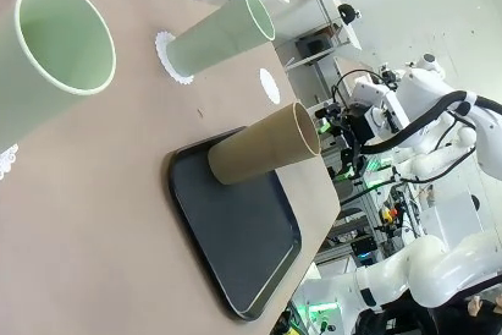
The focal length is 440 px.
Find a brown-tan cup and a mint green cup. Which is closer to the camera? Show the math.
Brown-tan cup: pixel (283, 139), depth ≈ 60.2 cm
Mint green cup: pixel (31, 84), depth ≈ 21.0 cm
Comparison: 21.0 < 60.2
Answer: mint green cup
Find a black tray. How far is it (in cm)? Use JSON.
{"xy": [243, 228], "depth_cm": 69.2}
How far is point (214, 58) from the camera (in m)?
0.638
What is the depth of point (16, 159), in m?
0.340
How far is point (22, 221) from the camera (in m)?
0.330
